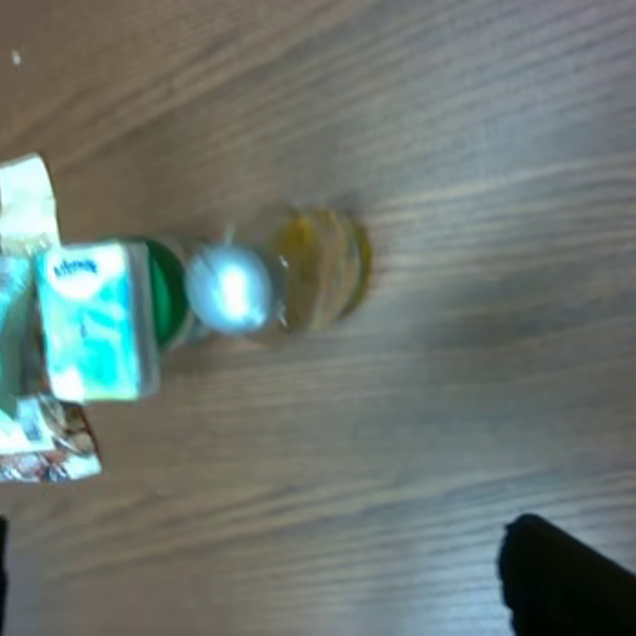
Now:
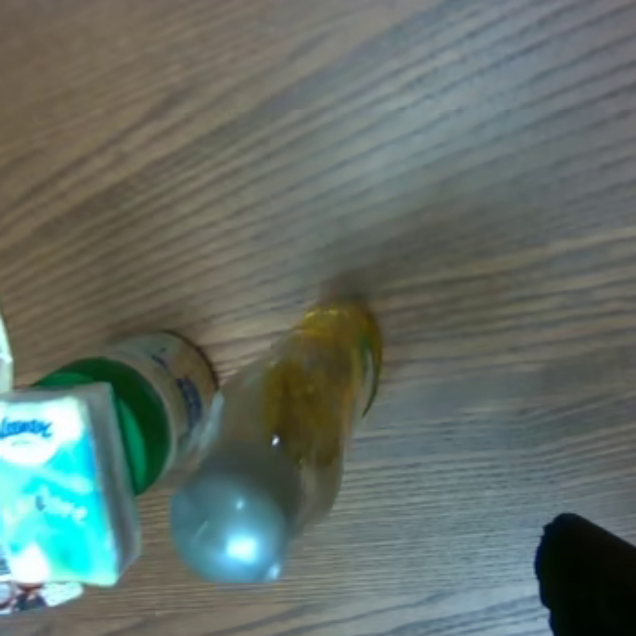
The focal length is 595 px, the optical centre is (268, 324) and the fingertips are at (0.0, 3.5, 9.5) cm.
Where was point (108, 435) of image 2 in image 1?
[142, 280]
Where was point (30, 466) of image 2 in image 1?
[78, 299]
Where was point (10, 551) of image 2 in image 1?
[54, 371]
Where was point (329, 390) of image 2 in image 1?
[314, 236]
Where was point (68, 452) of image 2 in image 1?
[110, 287]
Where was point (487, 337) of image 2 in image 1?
[458, 250]
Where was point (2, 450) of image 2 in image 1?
[59, 286]
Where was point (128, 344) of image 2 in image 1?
[164, 236]
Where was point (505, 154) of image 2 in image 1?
[482, 98]
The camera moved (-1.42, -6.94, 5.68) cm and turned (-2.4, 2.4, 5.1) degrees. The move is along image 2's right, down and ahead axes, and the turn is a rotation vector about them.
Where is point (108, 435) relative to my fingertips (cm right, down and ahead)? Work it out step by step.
Match in image 1: (142, 280)
Lens distortion: small
Without the rotation = (142, 280) rotated by (2.4, -2.4, -5.1) degrees = (111, 267)
Disparity in y = 267 − 435 = -168 px
Pixels from centre = 267 − 324 = -57 px
Depth = (focal length × move down − pixels from centre × move ahead) / disparity = (595 × (-6.94) − (-57) × 5.68) / (-168) = (-4129.3 − (-323.76)) / (-168) = -3805.54 / (-168) = 22.7 cm
Right of the camera = (x − centre x) × depth / focal length = (108 − 268) × 22.7 / 595 = -6.1 cm
Down from the camera = (y − centre y) × depth / focal length = (435 − 324) × 22.7 / 595 = 4.2 cm
From the fingertips = (right, down, depth) − fingertips = (-6.1, 4.2, 22.7) − (0.0, 3.5, 9.5) = (-6.1, 0.7, 13.2) cm
Would closing now pinch that exact spot? no
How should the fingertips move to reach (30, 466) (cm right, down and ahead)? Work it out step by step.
Match in image 1: (78, 299)
Lens distortion: small
Without the rotation = (78, 299) rotated by (2.4, -2.4, -5.1) degrees = (47, 292)
Disparity in y = 292 − 466 = -174 px
Pixels from centre = 292 − 324 = -32 px
Depth = (focal length × move down − pixels from centre × move ahead) / disparity = (595 × (-6.94) − (-32) × 5.68) / (-174) = (-4129.3 − (-181.76)) / (-174) = -3947.54 / (-174) = 22.7 cm
Right of the camera = (x − centre x) × depth / focal length = (30 − 268) × 22.7 / 595 = -9.1 cm
Down from the camera = (y − centre y) × depth / focal length = (466 − 324) × 22.7 / 595 = 5.4 cm
From the fingertips = (right, down, depth) − fingertips = (-9.1, 5.4, 22.7) − (0.0, 3.5, 9.5) = (-9.1, 1.9, 13.2) cm
Would closing now pinch that exact spot? no
